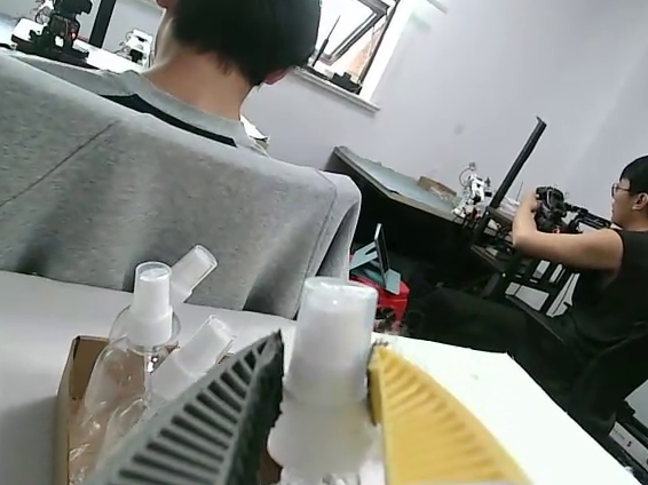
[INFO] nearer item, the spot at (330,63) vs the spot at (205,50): spot at (205,50)
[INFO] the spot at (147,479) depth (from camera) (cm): 7.8
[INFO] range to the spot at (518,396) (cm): 70.0
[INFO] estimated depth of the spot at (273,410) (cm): 11.6
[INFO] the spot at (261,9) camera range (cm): 54.3
